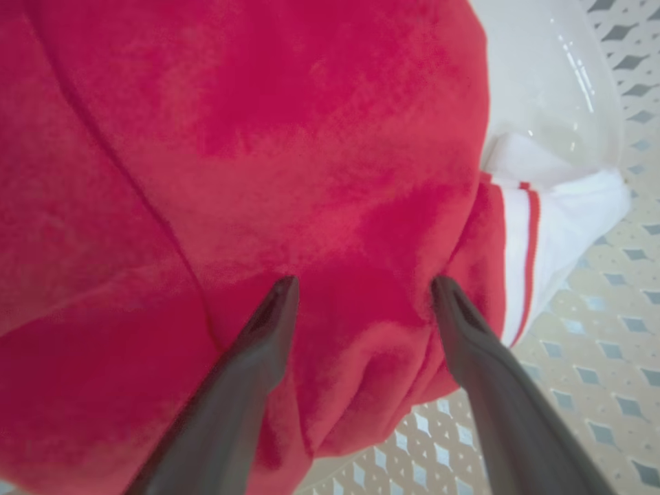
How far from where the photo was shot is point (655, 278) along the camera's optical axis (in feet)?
0.29

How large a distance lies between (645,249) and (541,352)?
0.156 ft

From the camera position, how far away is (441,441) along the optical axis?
4.64 inches

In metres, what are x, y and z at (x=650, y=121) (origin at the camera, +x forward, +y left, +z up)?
(0.087, -0.097, 0.039)

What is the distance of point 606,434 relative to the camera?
83 mm

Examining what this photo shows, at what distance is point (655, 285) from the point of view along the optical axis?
0.289ft

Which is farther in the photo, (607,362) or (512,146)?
(512,146)

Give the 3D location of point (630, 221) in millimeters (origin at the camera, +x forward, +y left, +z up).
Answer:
(100, -102, 9)

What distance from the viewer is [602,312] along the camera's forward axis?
0.10 metres

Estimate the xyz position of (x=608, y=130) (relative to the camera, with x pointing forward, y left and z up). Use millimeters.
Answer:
(100, -94, 40)

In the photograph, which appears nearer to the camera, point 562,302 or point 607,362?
point 607,362

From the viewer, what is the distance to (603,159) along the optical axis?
0.11 meters

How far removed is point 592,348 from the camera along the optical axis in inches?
3.80

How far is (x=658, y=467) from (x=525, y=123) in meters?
0.11

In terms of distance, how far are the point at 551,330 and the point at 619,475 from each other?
46 mm

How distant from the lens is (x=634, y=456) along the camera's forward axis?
7.6 cm

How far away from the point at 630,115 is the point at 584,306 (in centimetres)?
6.4

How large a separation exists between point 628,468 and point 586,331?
0.130 ft

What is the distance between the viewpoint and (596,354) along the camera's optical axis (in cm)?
9.5
